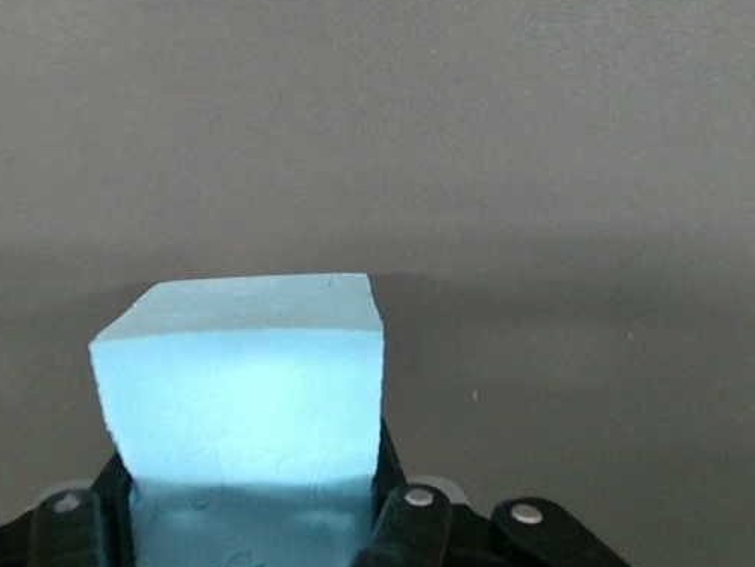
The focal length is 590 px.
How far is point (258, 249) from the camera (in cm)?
20.3
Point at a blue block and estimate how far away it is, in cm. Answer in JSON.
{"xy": [241, 384], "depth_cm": 12.0}
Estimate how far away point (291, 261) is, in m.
0.204
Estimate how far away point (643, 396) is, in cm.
21.6
